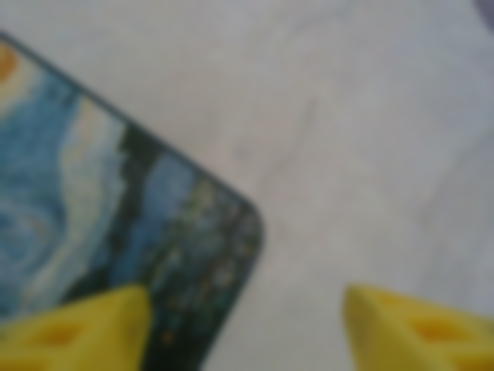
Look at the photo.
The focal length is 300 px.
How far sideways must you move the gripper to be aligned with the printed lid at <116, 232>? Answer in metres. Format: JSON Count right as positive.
{"right_m": -0.041}
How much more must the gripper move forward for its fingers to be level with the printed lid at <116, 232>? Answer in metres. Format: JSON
{"value_m": 0.012}
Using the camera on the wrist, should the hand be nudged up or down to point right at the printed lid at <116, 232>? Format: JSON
{"value": "up"}
